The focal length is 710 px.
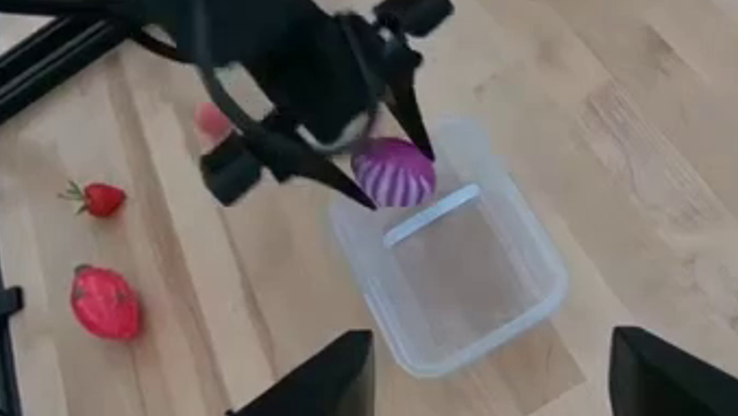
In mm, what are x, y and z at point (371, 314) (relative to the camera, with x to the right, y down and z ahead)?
(3, 80, 521)

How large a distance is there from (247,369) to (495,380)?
19.6cm

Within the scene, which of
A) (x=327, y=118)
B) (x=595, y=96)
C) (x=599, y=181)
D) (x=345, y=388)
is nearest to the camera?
(x=345, y=388)

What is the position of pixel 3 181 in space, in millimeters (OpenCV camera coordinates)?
(-381, -26, 763)

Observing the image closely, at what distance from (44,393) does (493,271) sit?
0.40 metres

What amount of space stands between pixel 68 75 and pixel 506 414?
1.994 feet

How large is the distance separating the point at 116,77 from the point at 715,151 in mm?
592

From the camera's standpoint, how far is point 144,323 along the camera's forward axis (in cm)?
60.3

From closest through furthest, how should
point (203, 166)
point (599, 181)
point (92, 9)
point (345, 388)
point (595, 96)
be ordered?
1. point (345, 388)
2. point (203, 166)
3. point (599, 181)
4. point (595, 96)
5. point (92, 9)

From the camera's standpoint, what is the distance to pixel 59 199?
714 mm

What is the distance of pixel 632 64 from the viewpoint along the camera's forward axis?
1.732 ft

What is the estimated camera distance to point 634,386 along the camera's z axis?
91 mm

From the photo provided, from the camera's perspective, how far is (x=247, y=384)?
1.760 ft

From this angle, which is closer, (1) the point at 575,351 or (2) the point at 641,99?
(1) the point at 575,351

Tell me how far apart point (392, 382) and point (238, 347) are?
0.14 meters

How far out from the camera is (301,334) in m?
0.54

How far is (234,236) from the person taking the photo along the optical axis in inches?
23.88

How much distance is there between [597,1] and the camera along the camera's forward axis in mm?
566

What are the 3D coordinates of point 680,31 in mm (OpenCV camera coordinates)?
(239, -135, 523)

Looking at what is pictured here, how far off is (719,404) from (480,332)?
41.5 cm

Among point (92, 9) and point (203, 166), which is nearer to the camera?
point (203, 166)

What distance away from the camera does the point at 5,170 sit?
768mm
